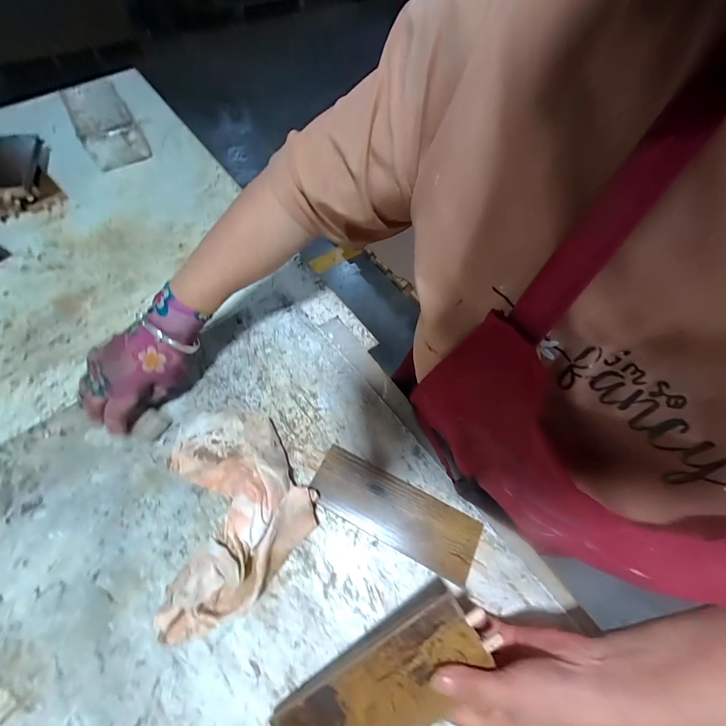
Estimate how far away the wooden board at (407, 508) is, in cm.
35.7
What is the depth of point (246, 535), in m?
0.315
